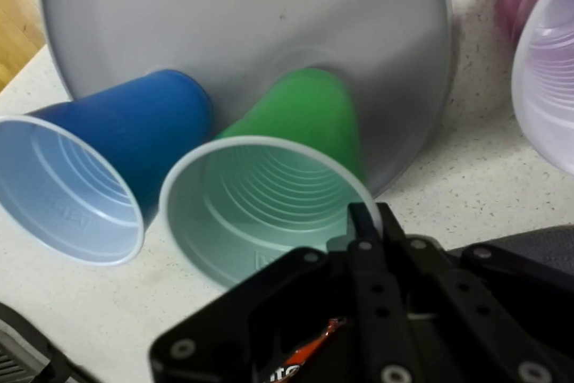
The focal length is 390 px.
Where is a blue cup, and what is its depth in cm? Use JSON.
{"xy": [79, 157], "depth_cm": 24.7}
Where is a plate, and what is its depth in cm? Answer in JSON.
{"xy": [233, 41], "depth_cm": 25.3}
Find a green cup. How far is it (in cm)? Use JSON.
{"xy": [259, 192], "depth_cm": 21.7}
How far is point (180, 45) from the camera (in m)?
0.262
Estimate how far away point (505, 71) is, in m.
0.234
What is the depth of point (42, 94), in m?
0.313
